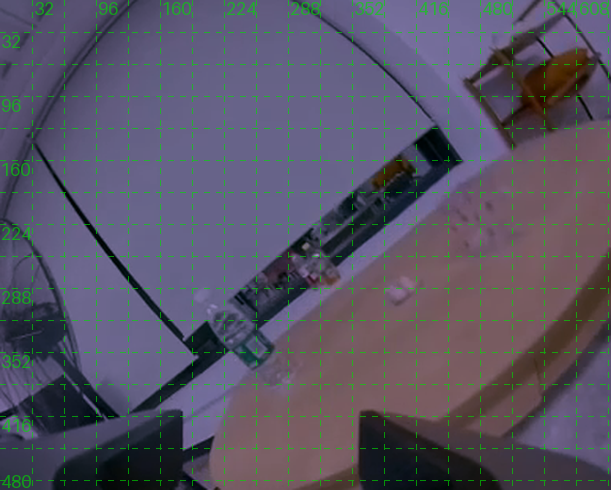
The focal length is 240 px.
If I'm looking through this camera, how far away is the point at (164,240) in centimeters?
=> around 114.9 cm
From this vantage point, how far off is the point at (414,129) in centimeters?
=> around 113.0 cm
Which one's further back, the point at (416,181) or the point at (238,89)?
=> the point at (416,181)
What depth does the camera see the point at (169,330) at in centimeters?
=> around 117.3 cm
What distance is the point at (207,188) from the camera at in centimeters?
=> around 113.7 cm
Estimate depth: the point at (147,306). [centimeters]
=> around 116.2 cm
